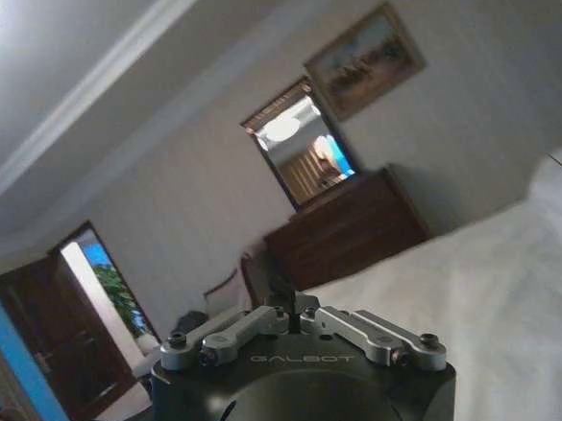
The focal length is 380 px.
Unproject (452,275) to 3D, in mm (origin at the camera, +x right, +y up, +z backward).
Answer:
(433, -165, -951)

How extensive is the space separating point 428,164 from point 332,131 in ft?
2.700

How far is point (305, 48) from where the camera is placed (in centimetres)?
319.1

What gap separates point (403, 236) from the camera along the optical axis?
2.748 meters

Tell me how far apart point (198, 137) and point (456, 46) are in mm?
2338

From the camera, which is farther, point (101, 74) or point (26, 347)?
point (26, 347)

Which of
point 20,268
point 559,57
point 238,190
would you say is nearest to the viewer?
point 559,57

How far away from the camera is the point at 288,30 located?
10.529ft

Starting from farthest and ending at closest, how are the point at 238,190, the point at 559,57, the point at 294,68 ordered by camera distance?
the point at 238,190
the point at 294,68
the point at 559,57

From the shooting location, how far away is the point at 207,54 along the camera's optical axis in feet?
10.341

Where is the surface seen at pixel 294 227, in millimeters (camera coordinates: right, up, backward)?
(106, -139, -3008)

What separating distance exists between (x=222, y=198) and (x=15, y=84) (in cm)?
188.4

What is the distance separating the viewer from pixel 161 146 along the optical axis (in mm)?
3831

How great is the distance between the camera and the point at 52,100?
274.3 centimetres

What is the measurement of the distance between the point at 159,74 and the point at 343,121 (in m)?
1.556

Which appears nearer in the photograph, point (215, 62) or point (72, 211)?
point (215, 62)

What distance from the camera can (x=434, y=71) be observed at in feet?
9.542

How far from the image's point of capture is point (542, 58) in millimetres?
2666

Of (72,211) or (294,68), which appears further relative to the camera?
(72,211)

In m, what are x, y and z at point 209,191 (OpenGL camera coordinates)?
(-0.710, 0.191, -3.744)

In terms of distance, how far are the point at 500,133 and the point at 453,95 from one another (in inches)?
17.50

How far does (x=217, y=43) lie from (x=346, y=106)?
118.8cm

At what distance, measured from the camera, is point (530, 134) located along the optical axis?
277.0cm
